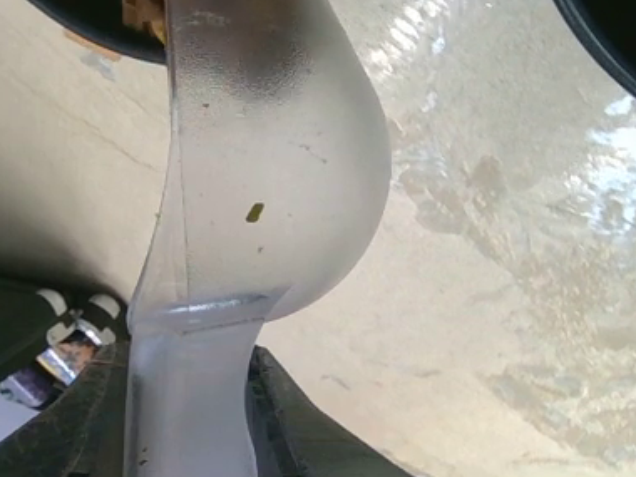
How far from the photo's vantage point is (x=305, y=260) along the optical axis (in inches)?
4.66

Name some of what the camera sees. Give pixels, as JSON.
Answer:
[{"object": "clear plastic scoop", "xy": [250, 163]}]

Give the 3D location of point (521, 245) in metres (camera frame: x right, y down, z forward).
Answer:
(0.072, 0.003, 0.280)

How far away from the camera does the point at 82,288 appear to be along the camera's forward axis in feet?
1.65

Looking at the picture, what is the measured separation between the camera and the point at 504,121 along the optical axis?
24.1 cm

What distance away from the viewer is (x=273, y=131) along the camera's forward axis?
11.5cm

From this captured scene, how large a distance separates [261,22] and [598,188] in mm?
162

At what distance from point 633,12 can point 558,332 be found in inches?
7.24

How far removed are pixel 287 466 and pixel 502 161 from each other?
0.19 metres

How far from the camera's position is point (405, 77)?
24.3 cm

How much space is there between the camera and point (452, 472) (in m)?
0.46

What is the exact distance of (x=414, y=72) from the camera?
0.24 m

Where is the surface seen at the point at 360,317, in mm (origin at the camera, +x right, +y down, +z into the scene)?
(20, 39, 367)

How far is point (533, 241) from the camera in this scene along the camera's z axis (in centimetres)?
27.6

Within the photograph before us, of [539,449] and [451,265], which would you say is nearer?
[451,265]

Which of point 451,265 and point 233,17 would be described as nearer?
point 233,17

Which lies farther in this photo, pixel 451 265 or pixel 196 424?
pixel 451 265

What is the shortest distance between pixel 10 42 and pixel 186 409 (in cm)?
26.1
